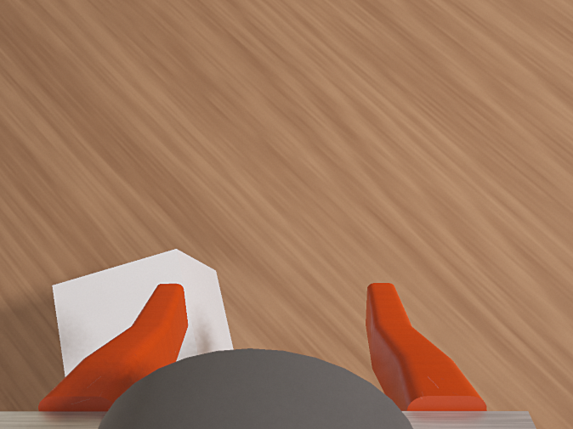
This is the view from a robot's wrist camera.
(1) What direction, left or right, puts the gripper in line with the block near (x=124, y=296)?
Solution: left
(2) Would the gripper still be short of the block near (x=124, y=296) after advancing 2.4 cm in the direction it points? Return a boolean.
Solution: true
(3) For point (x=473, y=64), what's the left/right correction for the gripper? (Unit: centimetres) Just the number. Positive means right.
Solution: 8.4
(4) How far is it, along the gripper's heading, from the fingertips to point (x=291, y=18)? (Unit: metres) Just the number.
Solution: 0.169
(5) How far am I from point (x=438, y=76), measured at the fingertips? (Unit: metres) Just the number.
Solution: 0.158
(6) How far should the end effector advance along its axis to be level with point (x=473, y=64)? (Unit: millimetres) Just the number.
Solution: 140
